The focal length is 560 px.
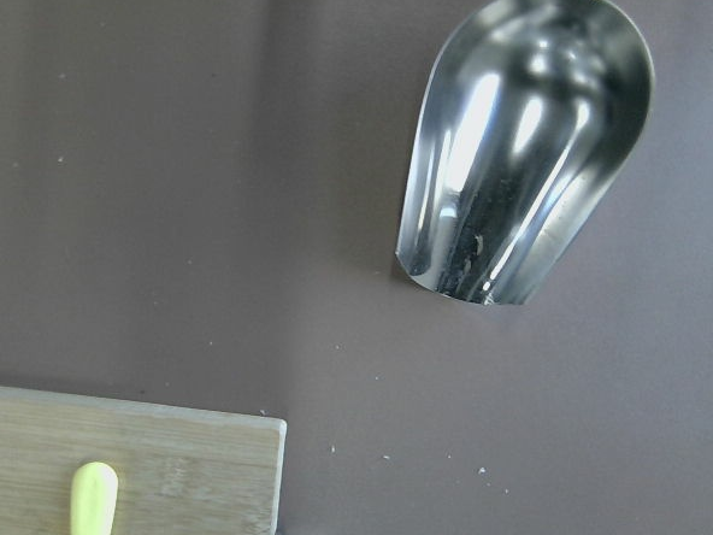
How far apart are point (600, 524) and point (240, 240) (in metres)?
0.247

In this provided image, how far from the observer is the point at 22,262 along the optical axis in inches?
11.55

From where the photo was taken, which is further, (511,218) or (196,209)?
(196,209)

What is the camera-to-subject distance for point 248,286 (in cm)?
29.3

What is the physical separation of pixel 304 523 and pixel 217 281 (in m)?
0.140

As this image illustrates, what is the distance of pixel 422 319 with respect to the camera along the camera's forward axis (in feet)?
0.965

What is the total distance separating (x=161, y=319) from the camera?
0.968 ft

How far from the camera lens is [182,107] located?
28.7 cm

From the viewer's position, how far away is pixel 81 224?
0.292m

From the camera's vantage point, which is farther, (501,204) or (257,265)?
(257,265)

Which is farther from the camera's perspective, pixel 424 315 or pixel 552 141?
pixel 424 315

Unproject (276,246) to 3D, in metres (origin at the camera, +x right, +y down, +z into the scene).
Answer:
(-0.042, -0.011, 0.292)

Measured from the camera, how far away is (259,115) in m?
0.287

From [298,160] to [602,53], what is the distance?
0.150m

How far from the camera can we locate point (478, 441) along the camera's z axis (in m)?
0.299

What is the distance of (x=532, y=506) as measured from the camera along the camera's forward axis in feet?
0.988

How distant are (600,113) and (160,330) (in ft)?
0.795

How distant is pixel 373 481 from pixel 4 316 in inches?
8.58

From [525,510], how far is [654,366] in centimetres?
10.3

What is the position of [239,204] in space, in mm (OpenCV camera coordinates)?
(-61, -33, 290)

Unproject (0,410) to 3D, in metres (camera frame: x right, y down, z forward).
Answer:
(-0.183, 0.073, 0.282)
